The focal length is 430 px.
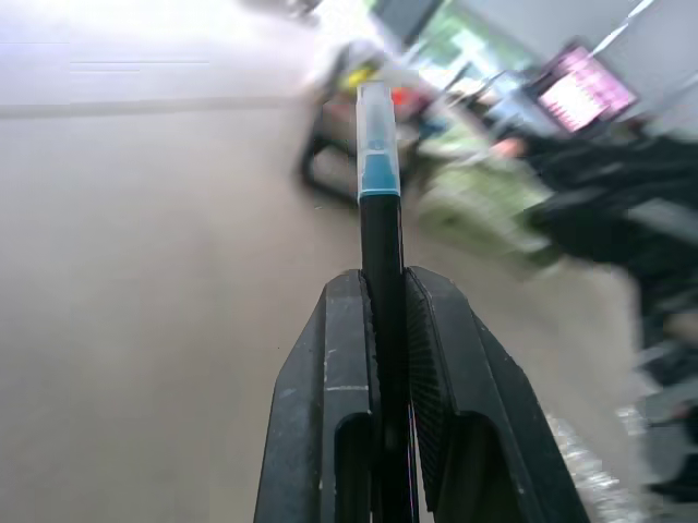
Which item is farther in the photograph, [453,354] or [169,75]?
[169,75]

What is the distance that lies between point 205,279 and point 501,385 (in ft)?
0.512

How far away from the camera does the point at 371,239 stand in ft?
0.298

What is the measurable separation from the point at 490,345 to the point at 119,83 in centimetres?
25.4

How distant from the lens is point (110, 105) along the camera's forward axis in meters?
0.224

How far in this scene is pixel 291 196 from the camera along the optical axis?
0.271 m

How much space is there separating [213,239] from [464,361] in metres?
0.170

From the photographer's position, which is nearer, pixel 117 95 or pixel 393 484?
pixel 393 484

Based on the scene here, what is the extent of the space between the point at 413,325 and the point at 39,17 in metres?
0.277

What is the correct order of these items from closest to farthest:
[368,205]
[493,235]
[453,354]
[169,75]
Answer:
[453,354] < [368,205] < [169,75] < [493,235]

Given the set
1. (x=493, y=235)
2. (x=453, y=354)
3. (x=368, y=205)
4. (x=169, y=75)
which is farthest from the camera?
(x=493, y=235)

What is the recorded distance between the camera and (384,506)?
7.2cm

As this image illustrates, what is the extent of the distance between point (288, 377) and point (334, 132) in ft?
0.723

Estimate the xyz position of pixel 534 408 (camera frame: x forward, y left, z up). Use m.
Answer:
(0.061, -0.026, -0.021)

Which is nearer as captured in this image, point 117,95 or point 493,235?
point 117,95

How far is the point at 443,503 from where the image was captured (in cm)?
6.3

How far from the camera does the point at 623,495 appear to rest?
0.933ft

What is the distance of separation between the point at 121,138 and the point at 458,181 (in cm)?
24.2

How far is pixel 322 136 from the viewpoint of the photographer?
0.262 metres

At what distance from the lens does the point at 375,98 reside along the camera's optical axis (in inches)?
4.40

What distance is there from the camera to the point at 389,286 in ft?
0.281

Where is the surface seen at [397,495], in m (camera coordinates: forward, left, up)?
(0.073, -0.008, -0.040)

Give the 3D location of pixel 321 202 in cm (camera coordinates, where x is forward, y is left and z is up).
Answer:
(28.6, 1.9, 3.9)
